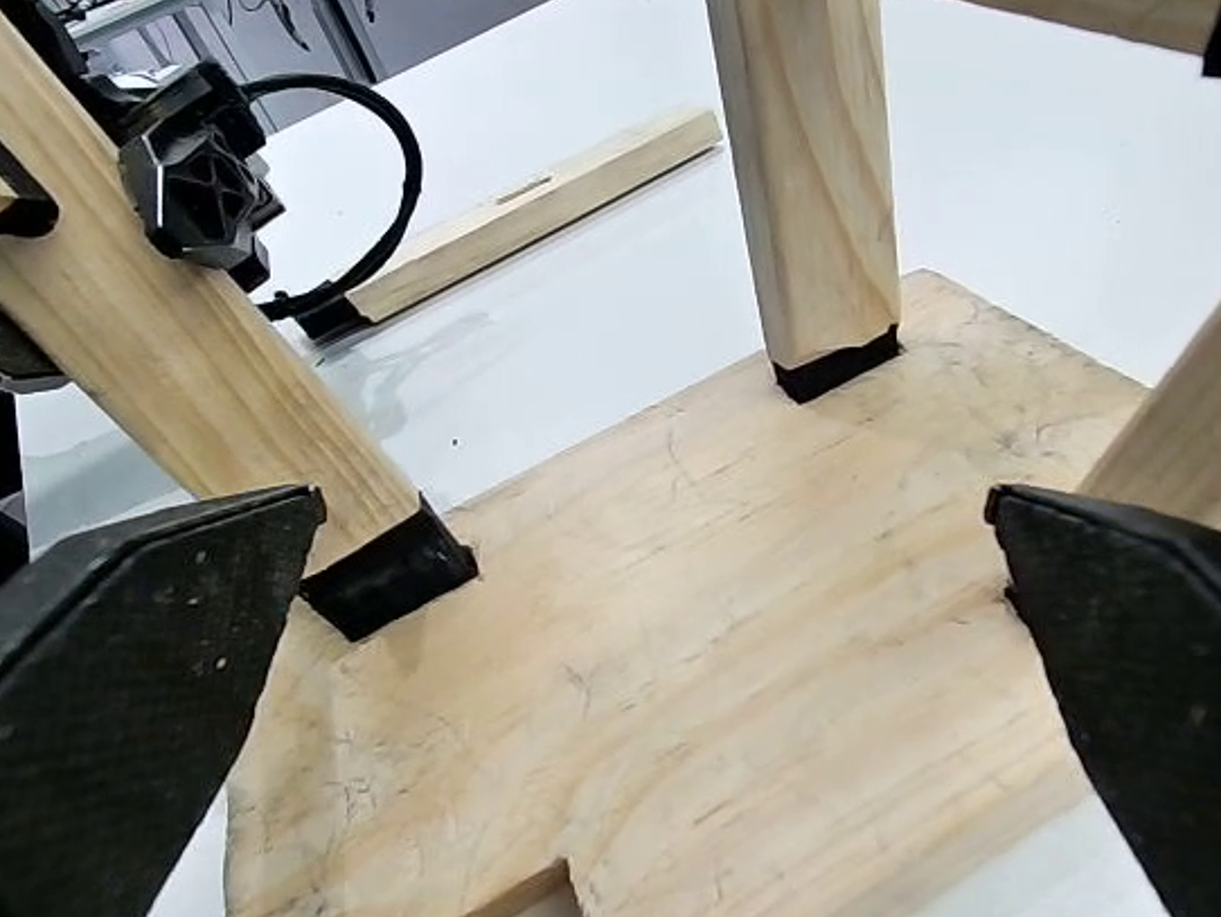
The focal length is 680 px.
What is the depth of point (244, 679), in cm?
8.1
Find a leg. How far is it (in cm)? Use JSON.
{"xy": [796, 37], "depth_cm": 15.0}
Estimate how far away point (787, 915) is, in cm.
11.4
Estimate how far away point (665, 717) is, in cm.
14.4
